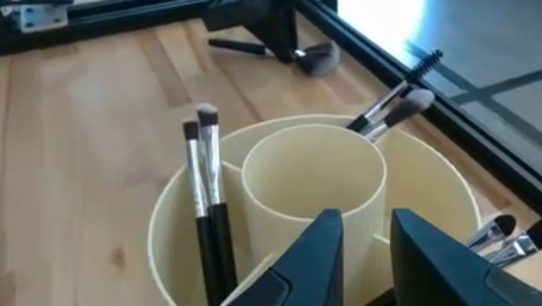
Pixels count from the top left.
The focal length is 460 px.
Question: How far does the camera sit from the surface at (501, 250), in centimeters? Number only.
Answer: 16.1

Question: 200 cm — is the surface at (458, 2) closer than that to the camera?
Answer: No.

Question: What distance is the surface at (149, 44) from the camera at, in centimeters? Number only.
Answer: 57.0

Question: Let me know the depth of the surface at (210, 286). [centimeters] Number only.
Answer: 22.4

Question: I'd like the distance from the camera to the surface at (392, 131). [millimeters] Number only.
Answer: 248

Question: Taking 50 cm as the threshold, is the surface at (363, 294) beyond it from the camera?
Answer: No.

